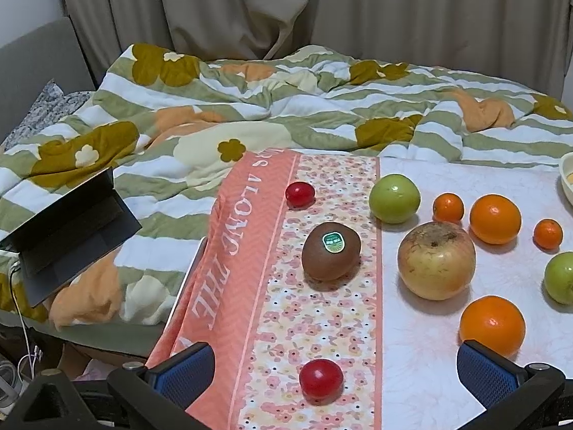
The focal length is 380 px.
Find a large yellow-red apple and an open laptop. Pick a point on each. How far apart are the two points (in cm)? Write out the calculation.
Large yellow-red apple: at (436, 259), depth ≈ 31.1 cm
Open laptop: at (69, 236), depth ≈ 68.7 cm
Gap across the image ≈ 68.2 cm
Depth gap = 68.7 - 31.1 = 37.6 cm
Total distance = sqrt(gap across the image^2 + depth gap^2) = sqrt(68.2^2 + 37.6^2) = 77.9 cm
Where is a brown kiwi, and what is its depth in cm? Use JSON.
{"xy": [331, 252], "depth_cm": 34.4}
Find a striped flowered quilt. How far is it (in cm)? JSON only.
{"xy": [287, 109], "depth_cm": 101.3}
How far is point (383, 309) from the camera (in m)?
0.345
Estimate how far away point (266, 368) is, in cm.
30.3
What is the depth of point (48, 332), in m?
0.685
